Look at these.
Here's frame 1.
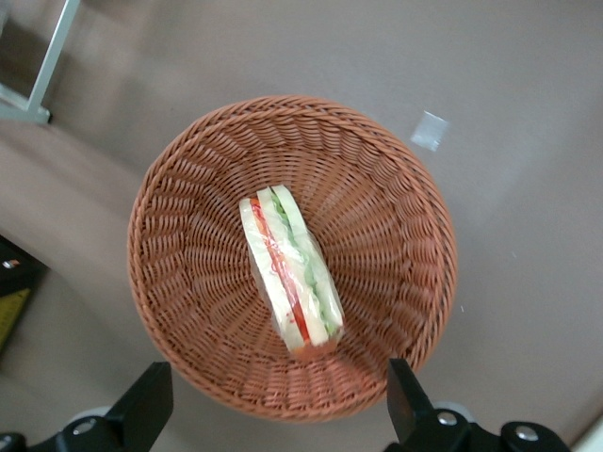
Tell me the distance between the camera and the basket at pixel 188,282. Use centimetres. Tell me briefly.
38.1 centimetres or so.
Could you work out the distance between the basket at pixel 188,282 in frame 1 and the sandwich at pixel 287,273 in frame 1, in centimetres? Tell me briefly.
Best guess: 15.0 centimetres.
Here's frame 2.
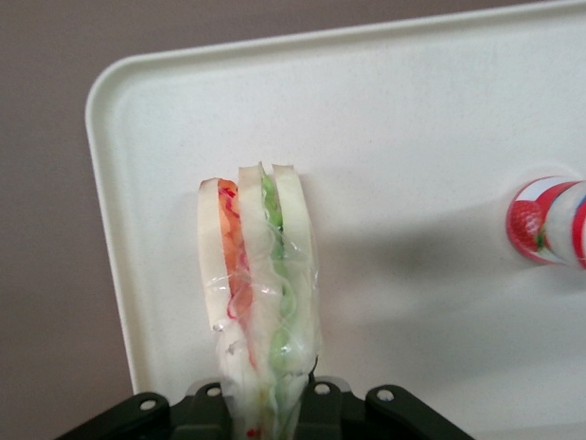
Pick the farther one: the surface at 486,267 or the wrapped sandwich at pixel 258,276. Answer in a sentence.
That would be the surface at 486,267.
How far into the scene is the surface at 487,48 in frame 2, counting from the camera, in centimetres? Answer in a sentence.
That's 20.7 centimetres.
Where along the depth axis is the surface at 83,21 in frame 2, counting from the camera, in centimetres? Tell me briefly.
About 21.2 centimetres from the camera.
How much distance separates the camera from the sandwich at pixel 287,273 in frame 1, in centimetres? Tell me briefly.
About 27.9 centimetres.
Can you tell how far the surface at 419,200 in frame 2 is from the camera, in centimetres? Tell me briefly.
Somewhere near 21.5 centimetres.
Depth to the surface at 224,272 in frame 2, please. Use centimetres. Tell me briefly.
Somewhere near 13.2 centimetres.
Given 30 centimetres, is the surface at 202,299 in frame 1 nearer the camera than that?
no
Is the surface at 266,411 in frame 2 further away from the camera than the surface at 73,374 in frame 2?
no
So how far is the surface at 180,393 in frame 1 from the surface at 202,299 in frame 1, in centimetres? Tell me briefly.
About 12.4 centimetres, straight-line.
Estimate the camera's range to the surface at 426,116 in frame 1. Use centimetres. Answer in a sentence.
It's 34.1 centimetres away.
